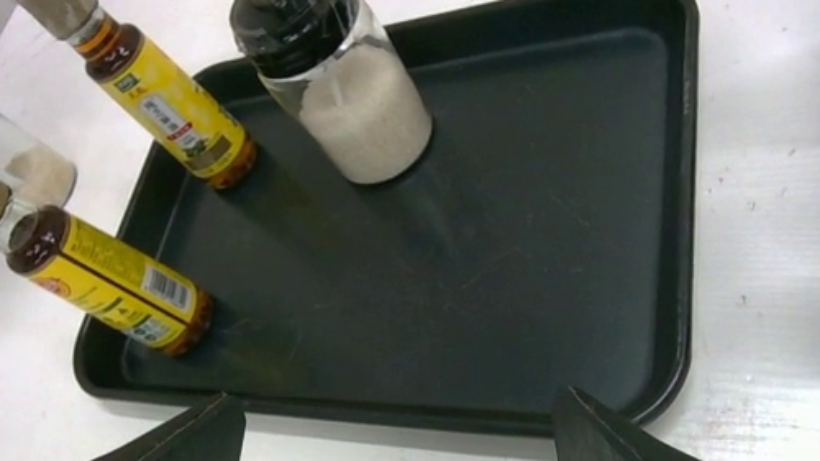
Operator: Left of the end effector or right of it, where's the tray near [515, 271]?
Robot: Right, I think.
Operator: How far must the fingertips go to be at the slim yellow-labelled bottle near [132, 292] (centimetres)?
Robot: It's 23.4 cm.
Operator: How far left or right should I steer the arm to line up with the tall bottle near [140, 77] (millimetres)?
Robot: Roughly 143 mm left.
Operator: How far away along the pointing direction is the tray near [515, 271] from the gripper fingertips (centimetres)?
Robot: 13.6 cm or so.
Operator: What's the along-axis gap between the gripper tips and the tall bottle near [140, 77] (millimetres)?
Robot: 242 mm forward.
